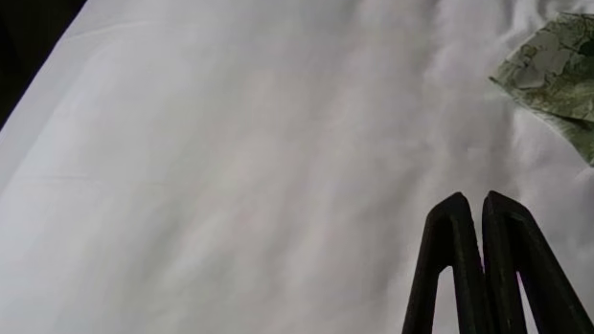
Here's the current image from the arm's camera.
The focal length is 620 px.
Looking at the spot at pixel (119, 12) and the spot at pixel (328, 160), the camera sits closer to the spot at pixel (328, 160).
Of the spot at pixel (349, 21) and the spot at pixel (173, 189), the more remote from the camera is the spot at pixel (349, 21).
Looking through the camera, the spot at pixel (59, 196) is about 15.3 inches away.
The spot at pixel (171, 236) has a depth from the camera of 15.2 inches.
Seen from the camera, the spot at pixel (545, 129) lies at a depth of 16.7 inches.
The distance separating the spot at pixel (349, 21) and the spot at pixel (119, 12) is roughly 6.7 inches.
